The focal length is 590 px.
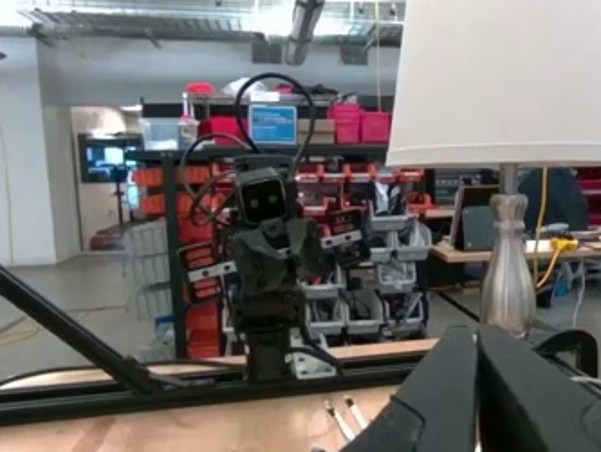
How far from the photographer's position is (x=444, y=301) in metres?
3.866

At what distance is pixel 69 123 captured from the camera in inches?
226.11

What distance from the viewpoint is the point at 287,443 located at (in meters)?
0.599

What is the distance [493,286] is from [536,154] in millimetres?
170

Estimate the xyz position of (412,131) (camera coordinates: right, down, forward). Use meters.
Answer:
(0.107, -0.090, 0.548)

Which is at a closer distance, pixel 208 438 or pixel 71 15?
pixel 208 438

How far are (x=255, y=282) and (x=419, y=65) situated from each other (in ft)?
1.023

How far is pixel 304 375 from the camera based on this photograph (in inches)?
28.92

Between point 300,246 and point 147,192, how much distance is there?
2335mm

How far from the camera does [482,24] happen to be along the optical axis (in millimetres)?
484

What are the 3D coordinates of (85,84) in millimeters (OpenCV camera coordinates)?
(-1824, -1231, 5601)

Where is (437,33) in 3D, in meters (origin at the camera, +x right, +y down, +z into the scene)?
(0.123, -0.172, 0.517)

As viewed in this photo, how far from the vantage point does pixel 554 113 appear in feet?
1.520

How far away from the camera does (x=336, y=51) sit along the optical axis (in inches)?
211.84

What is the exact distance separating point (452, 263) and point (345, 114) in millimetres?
719

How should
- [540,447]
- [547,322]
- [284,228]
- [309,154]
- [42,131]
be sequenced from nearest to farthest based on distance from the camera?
[540,447] → [284,228] → [309,154] → [547,322] → [42,131]

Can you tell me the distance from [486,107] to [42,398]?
0.610m

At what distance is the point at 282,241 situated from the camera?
57.6cm

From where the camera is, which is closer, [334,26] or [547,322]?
[547,322]

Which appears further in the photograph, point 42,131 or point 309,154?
point 42,131

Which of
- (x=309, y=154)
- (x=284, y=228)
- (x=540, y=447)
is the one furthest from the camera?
(x=309, y=154)

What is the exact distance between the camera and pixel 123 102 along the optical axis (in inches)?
220.51

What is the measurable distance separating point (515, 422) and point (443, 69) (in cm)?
48.2
